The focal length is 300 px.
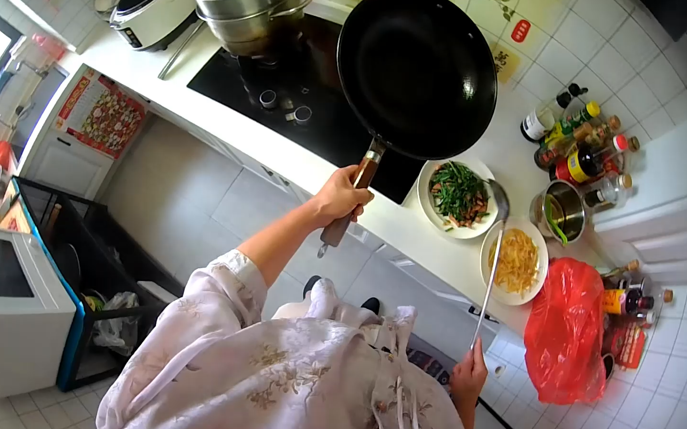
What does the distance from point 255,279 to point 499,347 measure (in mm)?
1323

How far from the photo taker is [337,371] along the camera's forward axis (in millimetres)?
259

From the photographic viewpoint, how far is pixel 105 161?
1.384 metres

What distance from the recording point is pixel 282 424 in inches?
6.91

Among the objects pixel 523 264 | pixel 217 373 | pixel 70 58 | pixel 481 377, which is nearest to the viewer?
pixel 217 373

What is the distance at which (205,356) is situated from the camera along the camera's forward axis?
20.8cm

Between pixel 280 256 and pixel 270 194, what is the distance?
41.25 inches

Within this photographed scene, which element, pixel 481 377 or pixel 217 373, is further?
pixel 481 377

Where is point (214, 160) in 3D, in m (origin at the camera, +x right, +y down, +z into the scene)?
(-0.692, -0.303, 1.471)

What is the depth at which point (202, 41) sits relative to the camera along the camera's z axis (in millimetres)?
794

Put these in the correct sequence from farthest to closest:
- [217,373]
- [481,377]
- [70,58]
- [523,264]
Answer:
[70,58]
[523,264]
[481,377]
[217,373]

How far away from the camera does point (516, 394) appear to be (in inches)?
32.87

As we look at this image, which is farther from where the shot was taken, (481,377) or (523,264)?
(523,264)

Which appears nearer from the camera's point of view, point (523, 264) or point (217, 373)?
point (217, 373)

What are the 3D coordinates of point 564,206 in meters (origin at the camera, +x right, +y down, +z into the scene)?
(0.618, -0.033, 0.646)

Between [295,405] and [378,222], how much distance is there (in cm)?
49.4

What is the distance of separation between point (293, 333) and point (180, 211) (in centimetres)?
147.1

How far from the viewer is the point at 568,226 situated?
644 millimetres

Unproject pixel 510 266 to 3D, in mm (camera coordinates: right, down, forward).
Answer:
(406, 117, 617)

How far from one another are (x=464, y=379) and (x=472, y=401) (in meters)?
0.052

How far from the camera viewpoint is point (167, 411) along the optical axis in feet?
0.476

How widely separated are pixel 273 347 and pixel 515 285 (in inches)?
23.51

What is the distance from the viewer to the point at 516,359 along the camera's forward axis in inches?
39.66
